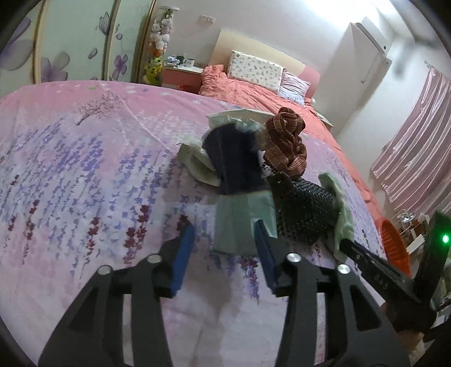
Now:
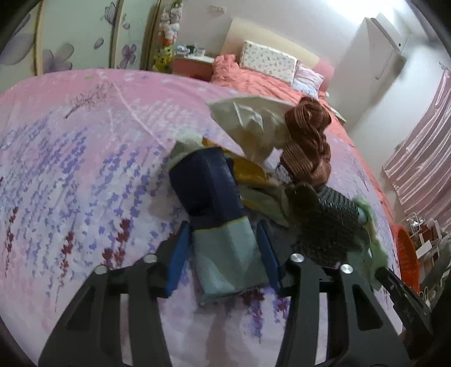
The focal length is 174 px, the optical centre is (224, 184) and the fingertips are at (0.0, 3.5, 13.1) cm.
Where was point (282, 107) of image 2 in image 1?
[264, 117]
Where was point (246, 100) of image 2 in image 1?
[236, 112]
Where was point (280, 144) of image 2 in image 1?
[263, 146]
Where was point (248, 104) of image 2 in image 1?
[238, 115]
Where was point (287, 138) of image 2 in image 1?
[269, 141]
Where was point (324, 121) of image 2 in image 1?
[298, 127]
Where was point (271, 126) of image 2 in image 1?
[255, 132]
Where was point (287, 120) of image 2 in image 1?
[268, 126]
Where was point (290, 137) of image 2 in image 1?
[271, 139]
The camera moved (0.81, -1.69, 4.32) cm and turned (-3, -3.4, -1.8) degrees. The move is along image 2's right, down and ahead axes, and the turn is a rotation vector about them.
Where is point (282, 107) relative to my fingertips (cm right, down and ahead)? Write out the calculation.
In image 1: (264, 117)
Lens distortion: too large to triangulate
Depth ≈ 14.2 cm
Right of the camera ≈ 5.4 cm
Down from the camera ≈ -7.0 cm
From the fingertips = (right, down, depth) − fingertips = (5.4, -7.0, 14.2) − (0.0, 3.5, 13.1) = (5.4, -10.5, 1.1) cm
If I closed now, would that point be between the fingertips? no
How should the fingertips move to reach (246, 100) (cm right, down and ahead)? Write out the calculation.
In image 1: (236, 112)
Lens distortion: small
Without the rotation = (236, 112) rotated by (3, 3.4, 1.8) degrees = (249, 101)
Disparity in x = 249 − 246 = 3 px, too small to triangulate
Depth ≈ 13.7 cm
Right of the camera ≈ 2.0 cm
Down from the camera ≈ -7.2 cm
From the fingertips = (right, down, depth) − fingertips = (2.0, -7.2, 13.7) − (0.0, 3.5, 13.1) = (2.0, -10.7, 0.6) cm
If I closed now, would that point be between the fingertips? no
